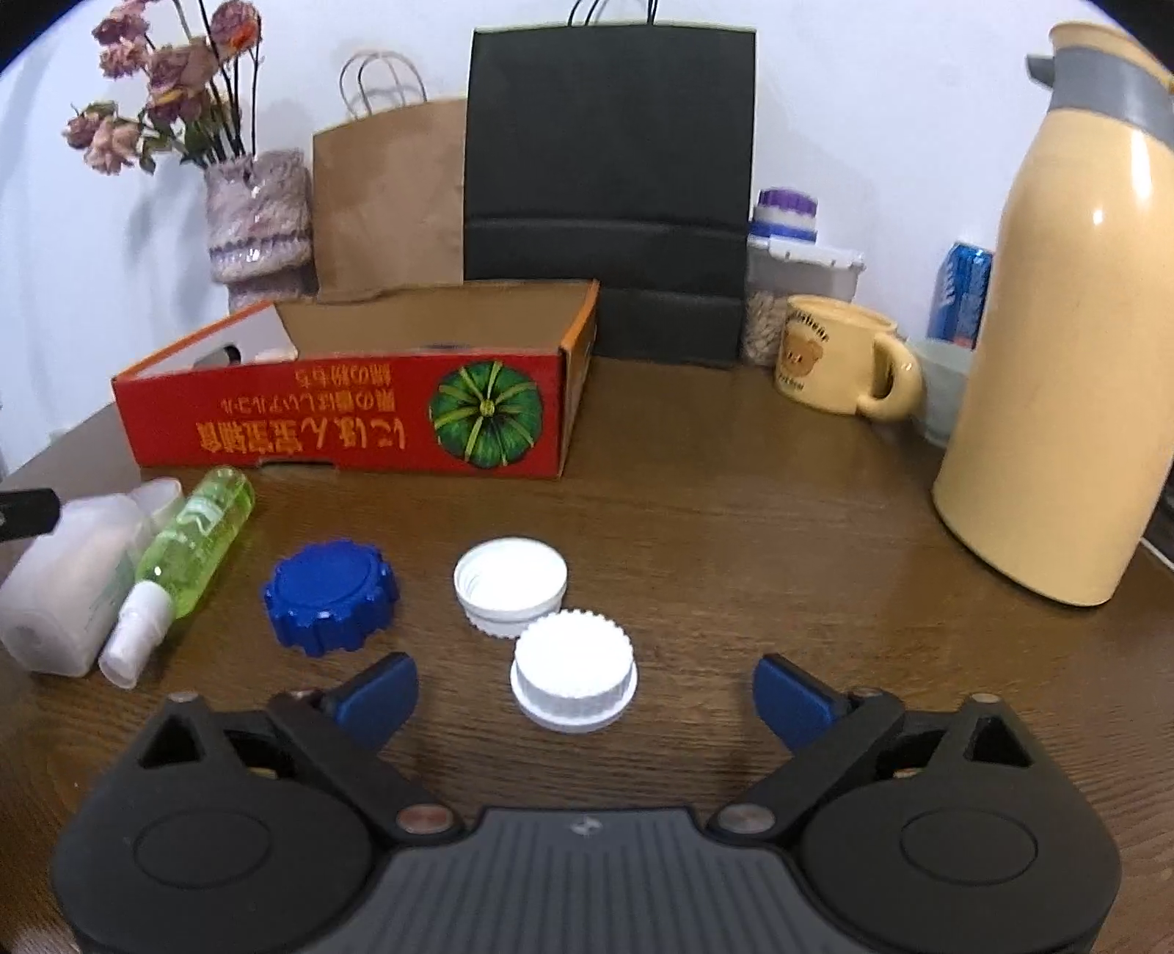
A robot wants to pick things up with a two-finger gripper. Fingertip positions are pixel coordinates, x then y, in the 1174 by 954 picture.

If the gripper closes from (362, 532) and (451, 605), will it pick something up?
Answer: No

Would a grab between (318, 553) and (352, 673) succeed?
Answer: Yes

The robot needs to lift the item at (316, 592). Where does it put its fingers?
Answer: [[249, 635], [419, 575]]

